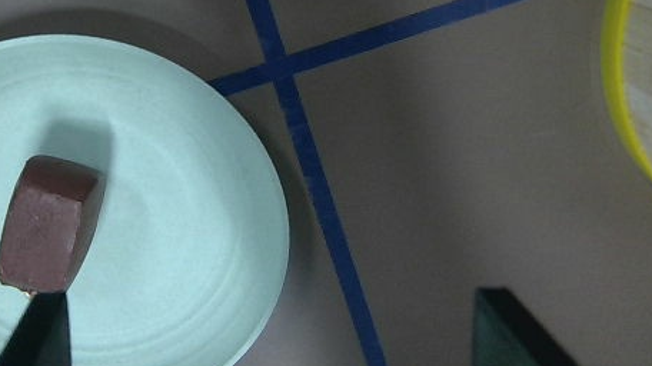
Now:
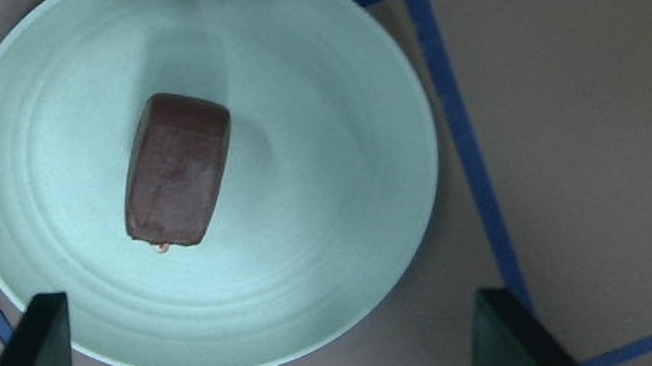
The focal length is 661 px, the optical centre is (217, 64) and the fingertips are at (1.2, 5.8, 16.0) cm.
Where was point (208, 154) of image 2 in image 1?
[70, 215]
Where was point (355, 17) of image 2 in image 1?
[220, 103]
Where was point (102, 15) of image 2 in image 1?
out of view
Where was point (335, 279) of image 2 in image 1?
[202, 337]
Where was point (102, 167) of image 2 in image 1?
out of view
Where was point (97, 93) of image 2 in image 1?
out of view
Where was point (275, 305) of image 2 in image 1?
[146, 356]
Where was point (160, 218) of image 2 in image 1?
[26, 268]
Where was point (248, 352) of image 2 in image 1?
out of view
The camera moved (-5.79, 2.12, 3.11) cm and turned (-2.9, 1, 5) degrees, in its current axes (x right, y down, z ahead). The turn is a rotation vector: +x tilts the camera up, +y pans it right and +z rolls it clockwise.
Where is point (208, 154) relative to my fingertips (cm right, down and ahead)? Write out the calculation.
Match in image 1: (70, 215)
Lens distortion: small
Without the rotation = (70, 215) rotated by (2.9, -1, -5) degrees = (72, 193)
Shift in x = 72 − 208 = -136 px
Pixels from centre = 72 − 217 = -145 px
Depth = (focal length × move right − pixels from centre × move ahead) / shift = (661 × (-5.79) − (-145) × 3.11) / (-136) = (-3827.19 − (-450.95)) / (-136) = -3376.24 / (-136) = 24.8 cm
Right of the camera = (x − centre x) × depth / focal length = (208 − 217) × 24.8 / 661 = -0.3 cm
Down from the camera = (y − centre y) × depth / focal length = (154 − 64) × 24.8 / 661 = 3.4 cm
Offset = (right, down, depth) − fingertips = (-0.3, 3.4, 24.8) − (1.2, 5.8, 16.0) = (-1.5, -2.4, 8.8) cm
Would the fingertips close on that exact spot? no
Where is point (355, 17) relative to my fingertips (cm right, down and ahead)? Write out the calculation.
Match in image 1: (220, 103)
Lens distortion: small
Without the rotation = (220, 103) rotated by (2.9, -1, -5) degrees = (210, 70)
Shift in x = 210 − 355 = -145 px
Pixels from centre = 210 − 217 = -7 px
Depth = (focal length × move right − pixels from centre × move ahead) / shift = (661 × (-5.79) − (-7) × 3.11) / (-145) = (-3827.19 − (-21.77)) / (-145) = -3805.42 / (-145) = 26.2 cm
Right of the camera = (x − centre x) × depth / focal length = (355 − 217) × 26.2 / 661 = 5.5 cm
Down from the camera = (y − centre y) × depth / focal length = (17 − 64) × 26.2 / 661 = -1.9 cm
Offset = (right, down, depth) − fingertips = (5.5, -1.9, 26.2) − (1.2, 5.8, 16.0) = (4.3, -7.7, 10.2) cm
Would the fingertips close on that exact spot? no
